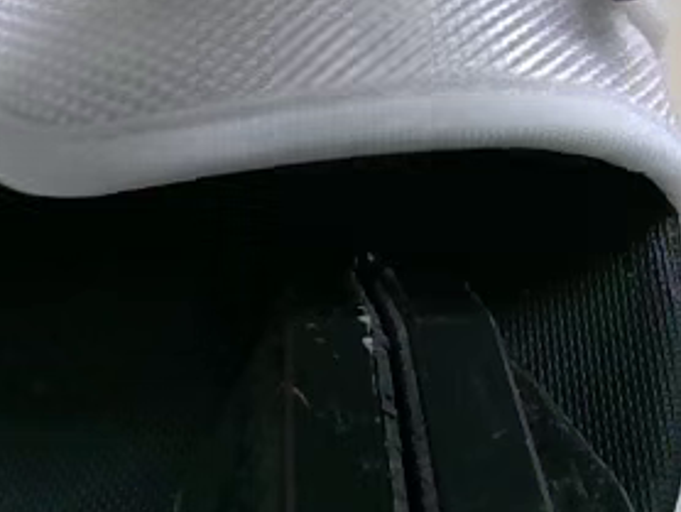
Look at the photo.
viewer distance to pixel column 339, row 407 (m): 0.068
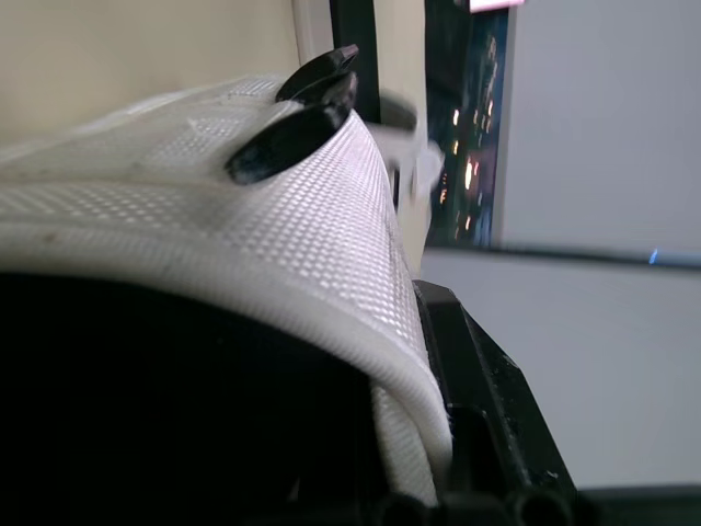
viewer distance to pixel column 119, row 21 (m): 0.144
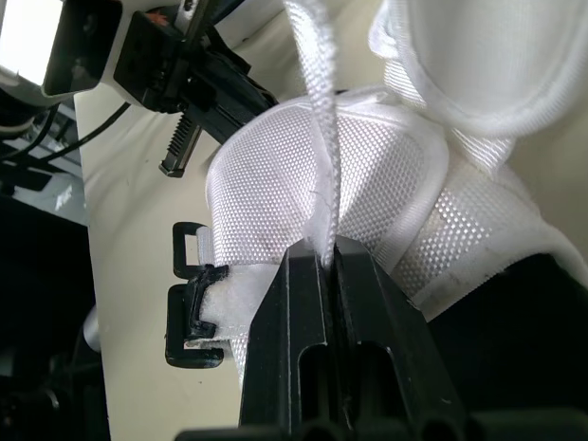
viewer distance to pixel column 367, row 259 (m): 0.085
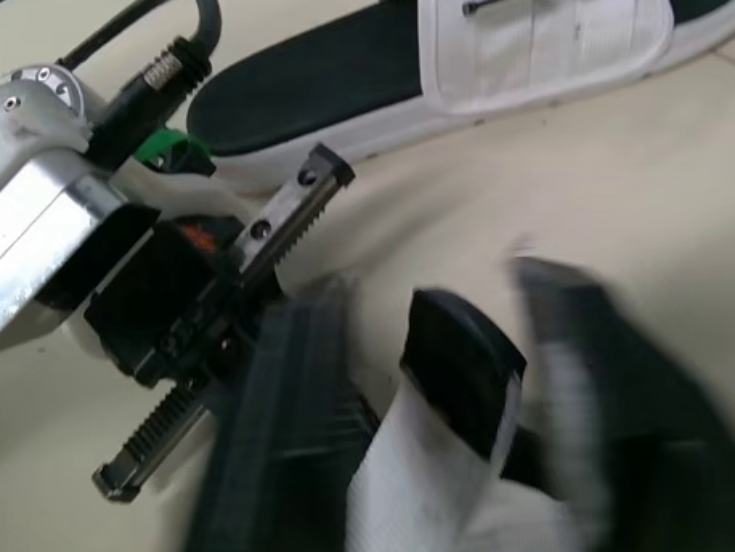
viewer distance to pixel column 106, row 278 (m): 0.161
